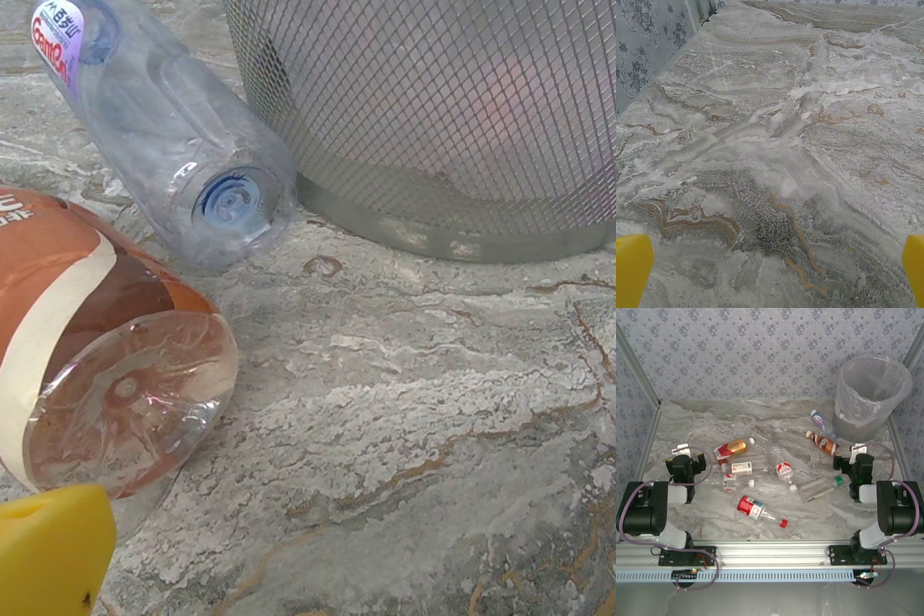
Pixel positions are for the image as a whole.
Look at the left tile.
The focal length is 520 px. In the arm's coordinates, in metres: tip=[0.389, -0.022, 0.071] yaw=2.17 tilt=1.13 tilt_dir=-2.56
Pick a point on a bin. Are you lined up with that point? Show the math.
Bin: pixel (492, 111)
Going straight down, the gripper lands at: (362, 576)
Offset right in the picture ≈ 0.038 m
Offset up in the picture ≈ 0.106 m
Picture right, in the arm's axes = (cos(yaw), sin(yaw)) = (cos(2.17), sin(2.17)) = (-0.564, 0.826)
Picture up, in the arm's axes = (-sin(yaw), cos(yaw)) = (-0.826, -0.564)
Move = offset right × picture right + offset up × picture up = 0.038 × (-0.564, 0.826) + 0.106 × (-0.826, -0.564) = (-0.109, -0.028) m
Target = tip + move = (0.389, -0.022) + (-0.109, -0.028) = (0.280, -0.050) m
Distance to move = √((-0.109)² + (-0.028)²) = 0.113 m
Lined up (within 0.02 m)? 0.113 ≥ 0.02, so no
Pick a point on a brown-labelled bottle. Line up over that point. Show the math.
Brown-labelled bottle: pixel (55, 349)
Going straight down, the gripper lands at: (362, 576)
Offset right in the picture ≈ -0.062 m
Offset up in the picture ≈ 0.028 m
Picture right, in the arm's axes = (cos(yaw), sin(yaw)) = (cos(2.17), sin(2.17)) = (-0.564, 0.826)
Picture up, in the arm's axes = (-sin(yaw), cos(yaw)) = (-0.826, -0.564)
Move = offset right × picture right + offset up × picture up = -0.062 × (-0.564, 0.826) + 0.028 × (-0.826, -0.564) = (0.012, -0.067) m
Target = tip + move = (0.389, -0.022) + (0.012, -0.067) = (0.401, -0.089) m
Distance to move = √(0.012² + (-0.067)²) = 0.068 m
Lined up already (within 0.02 m)? 0.068 ≥ 0.02, so no
